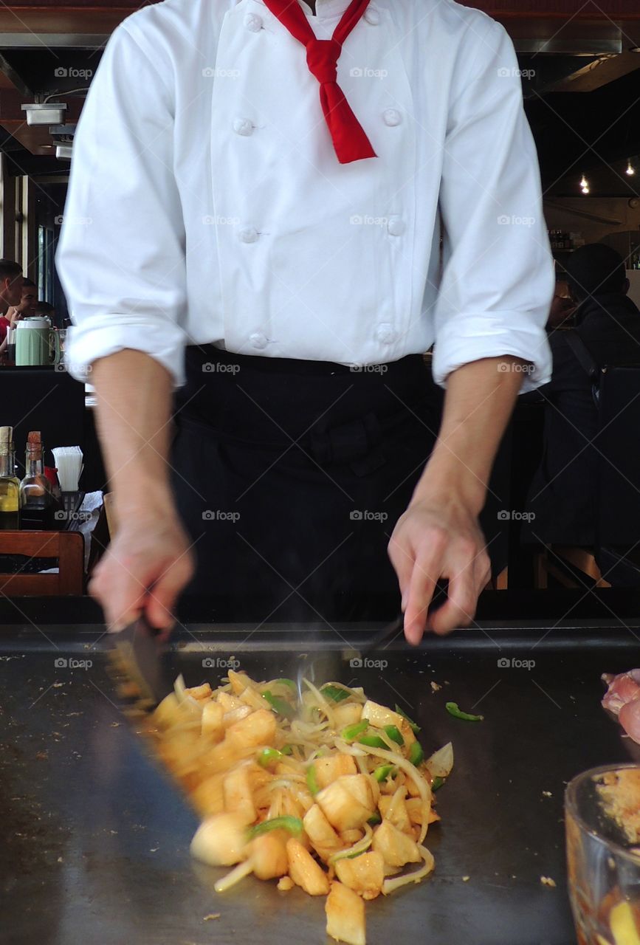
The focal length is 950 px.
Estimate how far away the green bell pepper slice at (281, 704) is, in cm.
133.6
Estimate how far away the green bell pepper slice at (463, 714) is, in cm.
139.1
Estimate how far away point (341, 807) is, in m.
1.072
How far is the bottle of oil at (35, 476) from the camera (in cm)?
300.0
